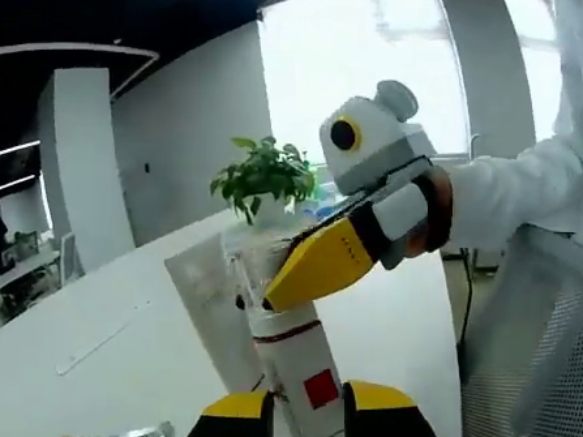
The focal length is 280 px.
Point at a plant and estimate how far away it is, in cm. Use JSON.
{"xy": [278, 172], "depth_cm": 95.6}
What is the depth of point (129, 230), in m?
2.593
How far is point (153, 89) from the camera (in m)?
2.502
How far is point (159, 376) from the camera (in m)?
0.320
